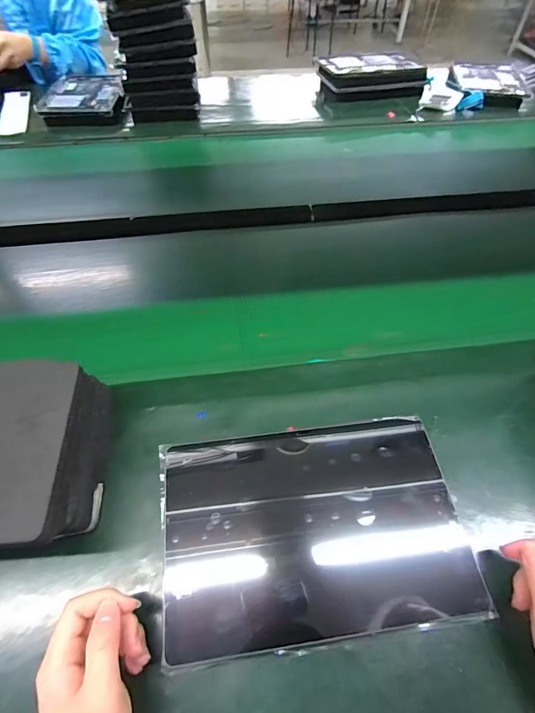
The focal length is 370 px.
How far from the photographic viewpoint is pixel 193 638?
277 mm

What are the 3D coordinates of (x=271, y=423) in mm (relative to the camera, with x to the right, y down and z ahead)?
(5, 77, 426)

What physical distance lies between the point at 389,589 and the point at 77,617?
24.0cm

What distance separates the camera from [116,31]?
75.9 cm

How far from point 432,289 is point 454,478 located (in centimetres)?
36.3

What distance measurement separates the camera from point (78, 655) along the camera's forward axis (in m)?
0.256

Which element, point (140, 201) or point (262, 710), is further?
point (140, 201)

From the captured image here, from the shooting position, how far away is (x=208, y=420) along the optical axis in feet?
1.413

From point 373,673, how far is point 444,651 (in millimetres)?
63

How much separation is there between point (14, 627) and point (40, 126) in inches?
37.67

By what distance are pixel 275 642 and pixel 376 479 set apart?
154mm

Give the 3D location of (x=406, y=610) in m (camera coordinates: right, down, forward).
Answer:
(0.112, 0.204, 0.299)

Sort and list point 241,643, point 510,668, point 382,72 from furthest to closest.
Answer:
1. point 382,72
2. point 510,668
3. point 241,643

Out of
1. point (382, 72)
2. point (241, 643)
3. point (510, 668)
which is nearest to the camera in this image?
point (241, 643)

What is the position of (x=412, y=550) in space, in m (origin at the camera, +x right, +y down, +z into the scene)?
(0.123, 0.165, 0.317)

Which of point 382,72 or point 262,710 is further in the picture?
point 382,72

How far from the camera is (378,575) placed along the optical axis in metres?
0.311

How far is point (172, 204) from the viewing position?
39.73 inches

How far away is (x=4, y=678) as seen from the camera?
0.996 ft

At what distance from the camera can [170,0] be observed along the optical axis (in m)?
0.743

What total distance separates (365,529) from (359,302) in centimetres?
42.1

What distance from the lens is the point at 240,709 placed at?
30.3 centimetres

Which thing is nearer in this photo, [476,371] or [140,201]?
[476,371]
